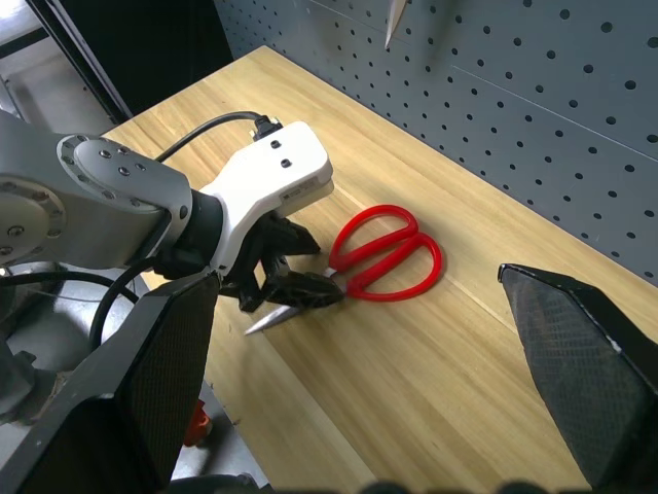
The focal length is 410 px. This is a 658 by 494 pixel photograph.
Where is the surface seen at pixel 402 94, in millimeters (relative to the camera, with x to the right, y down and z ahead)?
(76, -147, 393)

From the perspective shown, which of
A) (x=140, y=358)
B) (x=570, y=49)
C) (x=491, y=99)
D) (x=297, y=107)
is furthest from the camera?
(x=297, y=107)

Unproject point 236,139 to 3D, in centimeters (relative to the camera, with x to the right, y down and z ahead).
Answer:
(-10.1, -12.5, 47.4)

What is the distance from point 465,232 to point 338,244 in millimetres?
110

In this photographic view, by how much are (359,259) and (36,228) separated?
23.3 cm

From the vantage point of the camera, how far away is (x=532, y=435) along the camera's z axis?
25.7 cm

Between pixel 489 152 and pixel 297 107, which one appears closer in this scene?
pixel 489 152

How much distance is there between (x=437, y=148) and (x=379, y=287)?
0.161 metres

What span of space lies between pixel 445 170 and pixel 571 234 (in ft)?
0.404

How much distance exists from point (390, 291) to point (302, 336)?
80mm

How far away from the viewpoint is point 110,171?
19.8 centimetres

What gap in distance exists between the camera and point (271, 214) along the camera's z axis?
0.259 m

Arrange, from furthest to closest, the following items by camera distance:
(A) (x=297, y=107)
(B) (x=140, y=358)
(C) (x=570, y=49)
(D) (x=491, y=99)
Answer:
(A) (x=297, y=107) → (D) (x=491, y=99) → (C) (x=570, y=49) → (B) (x=140, y=358)

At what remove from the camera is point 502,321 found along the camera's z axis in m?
0.302

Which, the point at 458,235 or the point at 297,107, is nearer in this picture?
the point at 458,235

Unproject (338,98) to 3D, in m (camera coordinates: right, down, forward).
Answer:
(0.018, -0.175, 0.481)

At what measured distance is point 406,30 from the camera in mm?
336

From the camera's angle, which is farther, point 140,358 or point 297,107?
point 297,107

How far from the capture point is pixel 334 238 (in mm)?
373

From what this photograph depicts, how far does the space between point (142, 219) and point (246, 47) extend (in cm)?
53.2

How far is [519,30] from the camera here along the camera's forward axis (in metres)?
0.255

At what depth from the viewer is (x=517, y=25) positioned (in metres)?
0.254

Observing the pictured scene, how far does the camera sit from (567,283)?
0.082 m
